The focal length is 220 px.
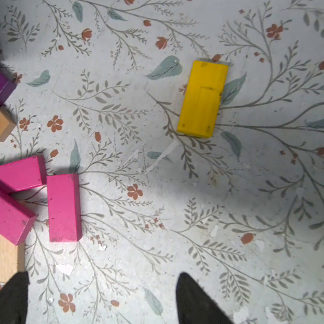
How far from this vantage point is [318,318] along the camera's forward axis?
0.216 metres

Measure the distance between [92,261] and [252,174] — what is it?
164 millimetres

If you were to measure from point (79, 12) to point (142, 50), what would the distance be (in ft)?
0.265

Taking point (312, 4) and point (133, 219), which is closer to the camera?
point (133, 219)

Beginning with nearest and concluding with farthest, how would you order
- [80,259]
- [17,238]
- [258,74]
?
[17,238], [80,259], [258,74]

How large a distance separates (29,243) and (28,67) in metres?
0.178

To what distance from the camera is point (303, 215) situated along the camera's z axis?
220mm

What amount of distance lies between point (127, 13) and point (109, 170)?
0.151 metres

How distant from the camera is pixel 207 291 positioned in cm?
21.1

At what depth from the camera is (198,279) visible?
211 mm

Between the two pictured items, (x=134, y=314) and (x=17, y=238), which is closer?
(x=17, y=238)

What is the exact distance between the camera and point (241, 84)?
0.224m

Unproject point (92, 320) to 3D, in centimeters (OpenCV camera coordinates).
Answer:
(-6.7, 14.3, 20.2)

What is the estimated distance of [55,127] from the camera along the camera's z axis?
21.0cm

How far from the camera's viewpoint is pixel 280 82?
0.226 meters

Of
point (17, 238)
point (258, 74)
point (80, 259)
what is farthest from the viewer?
point (258, 74)

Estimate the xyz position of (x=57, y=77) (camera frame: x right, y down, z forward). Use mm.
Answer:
(-110, -84, 213)

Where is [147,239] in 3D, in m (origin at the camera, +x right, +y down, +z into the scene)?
(-0.016, 0.068, 0.210)

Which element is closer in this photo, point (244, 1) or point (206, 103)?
point (206, 103)

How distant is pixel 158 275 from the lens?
0.209 m

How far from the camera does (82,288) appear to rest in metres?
0.203

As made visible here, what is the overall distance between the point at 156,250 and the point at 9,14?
0.942 ft

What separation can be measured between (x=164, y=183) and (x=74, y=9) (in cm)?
19.5
